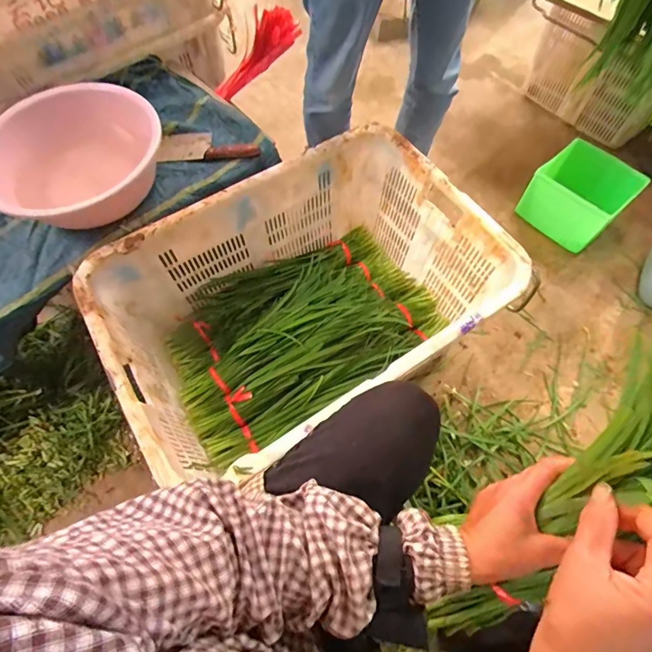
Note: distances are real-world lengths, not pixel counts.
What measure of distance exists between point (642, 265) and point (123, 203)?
4.189 feet

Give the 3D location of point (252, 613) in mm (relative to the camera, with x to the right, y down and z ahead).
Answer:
(-57, 225, 308)

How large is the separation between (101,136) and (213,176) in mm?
209

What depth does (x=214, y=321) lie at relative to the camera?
882 mm

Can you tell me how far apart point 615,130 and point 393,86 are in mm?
738

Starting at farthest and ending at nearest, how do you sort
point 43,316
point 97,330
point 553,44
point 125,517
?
point 553,44
point 43,316
point 97,330
point 125,517

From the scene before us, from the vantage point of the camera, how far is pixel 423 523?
1.161 ft

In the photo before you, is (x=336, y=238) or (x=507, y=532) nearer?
(x=507, y=532)

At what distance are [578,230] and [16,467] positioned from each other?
4.735 ft

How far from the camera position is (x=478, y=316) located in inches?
24.87

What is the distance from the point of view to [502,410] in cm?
91.7

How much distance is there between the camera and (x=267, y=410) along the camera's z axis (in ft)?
2.484

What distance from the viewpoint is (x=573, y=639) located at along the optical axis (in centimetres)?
25.3

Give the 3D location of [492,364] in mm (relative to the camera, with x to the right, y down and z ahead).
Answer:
(415, 95, 981)

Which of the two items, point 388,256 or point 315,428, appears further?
point 388,256

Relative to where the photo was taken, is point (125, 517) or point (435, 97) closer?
point (125, 517)

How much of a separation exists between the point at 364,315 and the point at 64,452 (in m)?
0.697

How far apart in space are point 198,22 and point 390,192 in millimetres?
657

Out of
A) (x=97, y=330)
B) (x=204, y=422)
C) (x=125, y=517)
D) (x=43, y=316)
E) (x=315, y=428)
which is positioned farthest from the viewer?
(x=43, y=316)

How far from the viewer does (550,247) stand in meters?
1.120

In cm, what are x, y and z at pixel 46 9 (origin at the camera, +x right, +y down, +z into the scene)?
(-58.1, -65.8, 81.7)

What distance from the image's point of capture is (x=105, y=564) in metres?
0.230

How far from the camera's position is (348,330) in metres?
0.794
